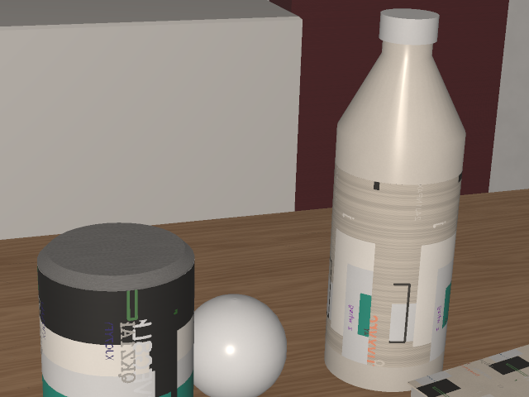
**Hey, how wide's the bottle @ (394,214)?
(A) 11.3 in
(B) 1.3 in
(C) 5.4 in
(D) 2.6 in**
D

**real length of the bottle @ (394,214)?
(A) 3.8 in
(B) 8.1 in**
B

